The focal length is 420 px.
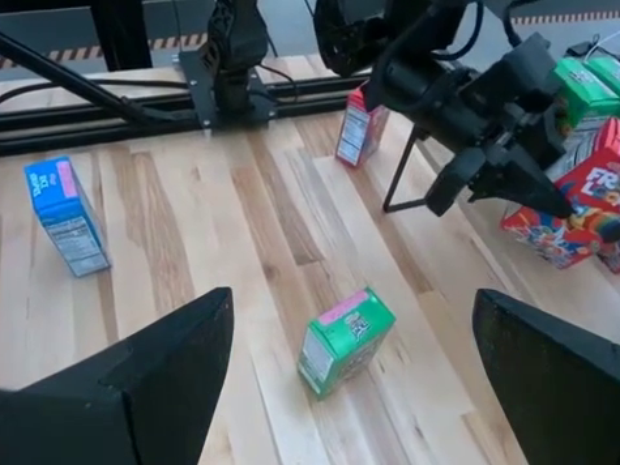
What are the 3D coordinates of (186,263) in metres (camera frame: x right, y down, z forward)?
(-0.158, 0.039, 0.539)

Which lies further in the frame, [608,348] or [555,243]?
[555,243]

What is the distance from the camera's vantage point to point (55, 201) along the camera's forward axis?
420 mm

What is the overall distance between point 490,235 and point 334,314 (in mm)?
350

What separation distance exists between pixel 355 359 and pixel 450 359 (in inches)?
6.20

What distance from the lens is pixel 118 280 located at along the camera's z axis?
51.5 cm

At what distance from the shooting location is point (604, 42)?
2.924m

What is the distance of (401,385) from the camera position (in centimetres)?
47.1

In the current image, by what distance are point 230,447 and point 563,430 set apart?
0.408 metres

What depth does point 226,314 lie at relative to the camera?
9.9 centimetres

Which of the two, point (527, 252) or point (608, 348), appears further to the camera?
point (527, 252)

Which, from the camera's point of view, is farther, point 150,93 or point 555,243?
point 150,93

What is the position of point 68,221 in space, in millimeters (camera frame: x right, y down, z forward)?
(-249, -11, 436)

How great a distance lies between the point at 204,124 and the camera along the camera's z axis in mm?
667

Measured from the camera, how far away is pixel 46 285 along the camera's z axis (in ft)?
1.639

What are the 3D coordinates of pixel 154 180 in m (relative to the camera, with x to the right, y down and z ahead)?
(-0.226, -0.075, 0.617)

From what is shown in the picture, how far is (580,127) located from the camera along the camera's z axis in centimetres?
39.0

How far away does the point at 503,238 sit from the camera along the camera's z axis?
0.620 meters

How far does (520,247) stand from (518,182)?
1.035ft

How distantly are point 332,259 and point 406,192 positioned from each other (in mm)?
178

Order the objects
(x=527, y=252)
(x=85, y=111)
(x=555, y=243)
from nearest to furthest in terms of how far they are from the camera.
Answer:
(x=555, y=243)
(x=527, y=252)
(x=85, y=111)

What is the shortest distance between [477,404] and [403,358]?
0.306 feet

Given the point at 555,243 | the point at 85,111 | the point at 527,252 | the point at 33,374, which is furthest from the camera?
the point at 85,111
